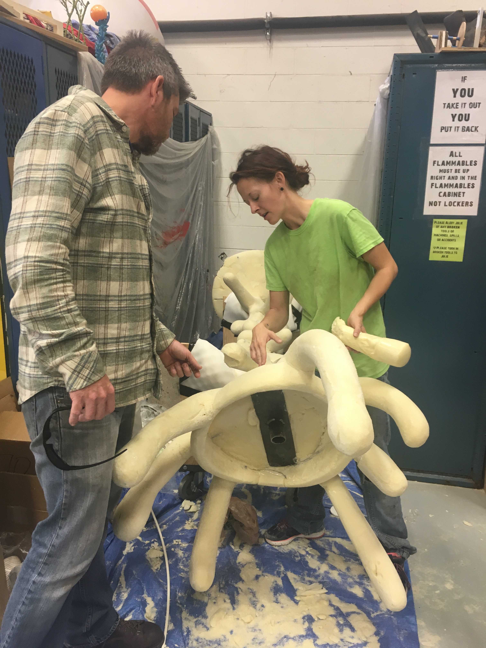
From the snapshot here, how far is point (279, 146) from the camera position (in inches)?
118

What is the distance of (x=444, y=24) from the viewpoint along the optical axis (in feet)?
7.32

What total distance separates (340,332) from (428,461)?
52.6 inches

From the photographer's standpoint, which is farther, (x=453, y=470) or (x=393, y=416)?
(x=453, y=470)

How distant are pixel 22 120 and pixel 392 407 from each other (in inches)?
58.6

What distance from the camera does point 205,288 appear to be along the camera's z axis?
2.95 meters

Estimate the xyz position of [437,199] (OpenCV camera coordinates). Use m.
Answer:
(0.82, -0.52, 1.85)

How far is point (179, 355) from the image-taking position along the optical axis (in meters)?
1.27

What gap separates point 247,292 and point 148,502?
1126mm

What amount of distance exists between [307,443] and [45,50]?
1.57 metres

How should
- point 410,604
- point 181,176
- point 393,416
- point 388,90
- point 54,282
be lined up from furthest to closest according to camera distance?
point 181,176 > point 388,90 > point 410,604 > point 393,416 > point 54,282

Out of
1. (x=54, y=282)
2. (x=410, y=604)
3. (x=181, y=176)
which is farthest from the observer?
(x=181, y=176)

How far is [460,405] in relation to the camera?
6.58 ft

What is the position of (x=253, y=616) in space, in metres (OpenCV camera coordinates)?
(0.03, 0.87, 1.31)

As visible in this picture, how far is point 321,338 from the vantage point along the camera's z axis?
37.5 inches

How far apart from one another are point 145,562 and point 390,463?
3.04ft

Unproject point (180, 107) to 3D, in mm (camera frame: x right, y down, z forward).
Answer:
(-334, -1158, 2355)

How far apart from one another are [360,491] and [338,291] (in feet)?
3.28

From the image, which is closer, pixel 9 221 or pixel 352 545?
pixel 9 221

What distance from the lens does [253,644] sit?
1.23 m

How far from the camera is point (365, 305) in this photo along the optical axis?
120 centimetres

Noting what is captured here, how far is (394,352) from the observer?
943 mm
